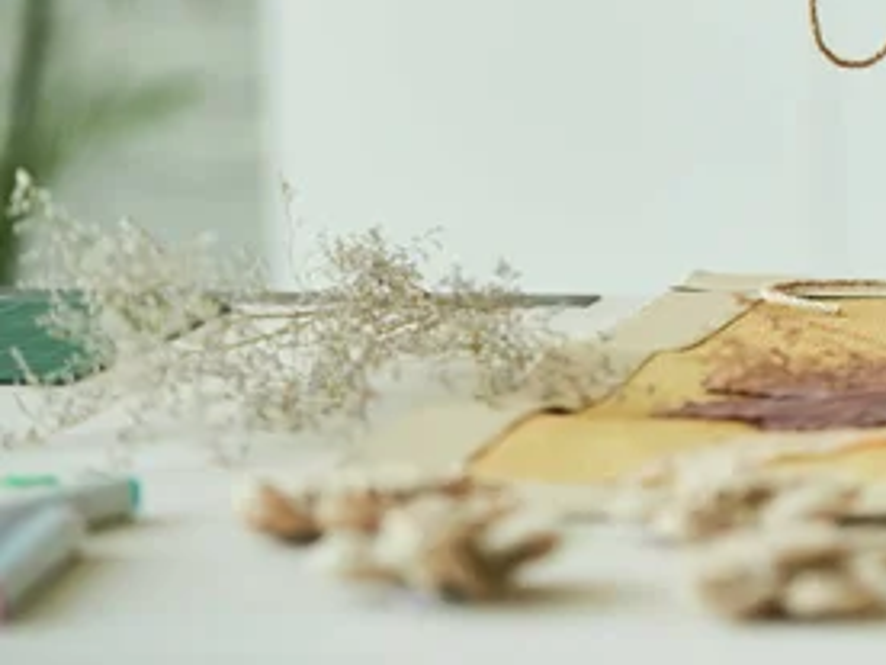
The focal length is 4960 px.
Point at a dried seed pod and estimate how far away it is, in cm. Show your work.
Position in the image: (441, 547)
Edges: (319, 554), (560, 541)
Span in pixels = √((560 - 319)² + (554 - 541)²) = 241 px
Actual span ≈ 8.4 cm
Depth = focal length × actual span / span in pixels = 4960 × 8.4 / 241 = 172.9 cm
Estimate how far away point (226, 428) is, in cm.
195.4
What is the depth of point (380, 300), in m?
2.105
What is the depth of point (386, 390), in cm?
203.5
